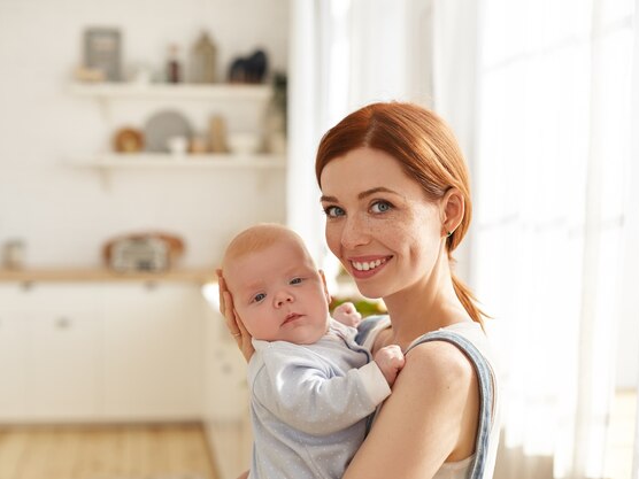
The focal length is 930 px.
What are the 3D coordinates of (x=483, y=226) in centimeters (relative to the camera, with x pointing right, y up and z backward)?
(39, 3, -223)

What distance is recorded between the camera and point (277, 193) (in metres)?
6.24

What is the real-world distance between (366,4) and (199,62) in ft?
9.03

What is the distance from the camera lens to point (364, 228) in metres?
1.35

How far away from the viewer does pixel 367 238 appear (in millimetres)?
1355

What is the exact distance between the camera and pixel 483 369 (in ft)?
4.17

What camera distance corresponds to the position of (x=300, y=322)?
1483 millimetres

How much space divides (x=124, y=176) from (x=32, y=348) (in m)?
1.29

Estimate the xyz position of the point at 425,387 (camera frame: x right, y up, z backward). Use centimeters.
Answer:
(14, -20, -123)

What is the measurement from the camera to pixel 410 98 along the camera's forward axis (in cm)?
278

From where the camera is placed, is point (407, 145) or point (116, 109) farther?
point (116, 109)

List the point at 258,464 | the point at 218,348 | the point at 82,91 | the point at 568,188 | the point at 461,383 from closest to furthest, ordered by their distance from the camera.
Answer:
1. the point at 461,383
2. the point at 258,464
3. the point at 568,188
4. the point at 218,348
5. the point at 82,91

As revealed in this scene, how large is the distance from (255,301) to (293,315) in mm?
69

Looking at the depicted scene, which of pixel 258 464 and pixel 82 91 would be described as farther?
pixel 82 91

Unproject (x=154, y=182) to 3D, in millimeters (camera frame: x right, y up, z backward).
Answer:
(-1089, 380, -6131)

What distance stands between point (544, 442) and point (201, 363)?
12.6 feet

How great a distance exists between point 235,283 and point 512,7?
1.00m

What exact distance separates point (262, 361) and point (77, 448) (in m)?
4.08

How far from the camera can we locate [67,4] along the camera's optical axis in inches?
236

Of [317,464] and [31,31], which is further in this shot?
[31,31]

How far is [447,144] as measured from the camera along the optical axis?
53.9 inches

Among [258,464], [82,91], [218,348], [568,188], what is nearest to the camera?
[258,464]

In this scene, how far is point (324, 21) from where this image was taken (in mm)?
4818
